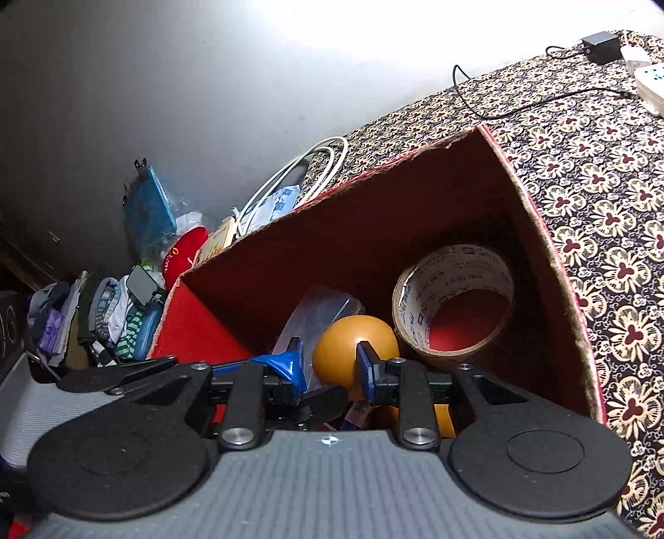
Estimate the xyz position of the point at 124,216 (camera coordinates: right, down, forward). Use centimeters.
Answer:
(-69.0, -18.1, 85.5)

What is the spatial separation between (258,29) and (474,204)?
19.55 inches

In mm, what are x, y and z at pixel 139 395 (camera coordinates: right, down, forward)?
(-50, 33, 65)

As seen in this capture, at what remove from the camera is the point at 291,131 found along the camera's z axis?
574 mm

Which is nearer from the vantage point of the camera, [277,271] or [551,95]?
[277,271]

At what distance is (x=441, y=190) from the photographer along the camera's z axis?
0.171 meters

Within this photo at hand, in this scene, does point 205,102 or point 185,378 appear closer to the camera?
point 185,378

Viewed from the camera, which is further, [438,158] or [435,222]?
[435,222]

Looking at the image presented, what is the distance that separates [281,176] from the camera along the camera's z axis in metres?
0.653

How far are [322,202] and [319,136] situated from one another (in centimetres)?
44.2

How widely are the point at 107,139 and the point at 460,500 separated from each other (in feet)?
3.081

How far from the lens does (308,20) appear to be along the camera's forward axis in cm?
39.0

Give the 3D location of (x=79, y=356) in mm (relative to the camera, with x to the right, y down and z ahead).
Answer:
(-842, 289, 748)

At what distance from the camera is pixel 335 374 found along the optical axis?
168 millimetres

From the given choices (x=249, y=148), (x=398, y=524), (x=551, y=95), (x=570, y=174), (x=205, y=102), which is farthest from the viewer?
(x=249, y=148)

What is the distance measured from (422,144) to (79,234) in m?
1.361

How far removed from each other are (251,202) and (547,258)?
25.73 inches

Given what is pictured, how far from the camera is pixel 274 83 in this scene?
0.495 metres

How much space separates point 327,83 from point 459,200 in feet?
1.424

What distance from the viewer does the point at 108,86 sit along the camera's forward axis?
0.496 metres

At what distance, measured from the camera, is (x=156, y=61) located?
1.493 feet

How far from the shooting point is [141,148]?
0.638 meters

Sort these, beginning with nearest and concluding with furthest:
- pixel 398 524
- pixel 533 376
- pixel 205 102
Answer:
pixel 398 524 → pixel 533 376 → pixel 205 102
